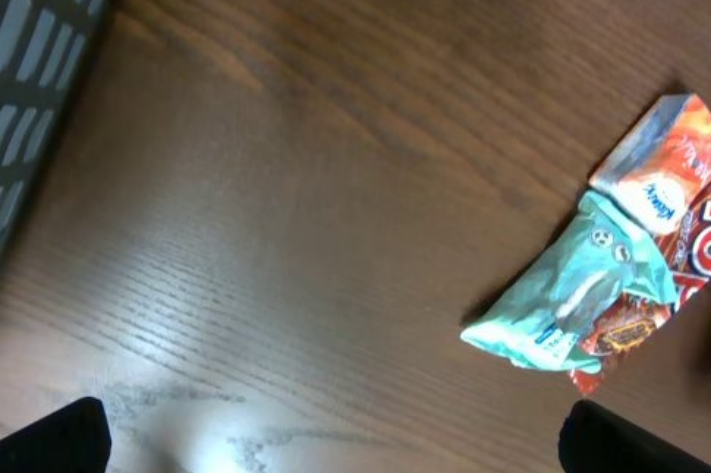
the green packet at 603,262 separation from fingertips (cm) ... 24.9
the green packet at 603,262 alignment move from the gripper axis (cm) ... right 16.2, then down 5.4
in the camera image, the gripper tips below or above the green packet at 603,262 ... below
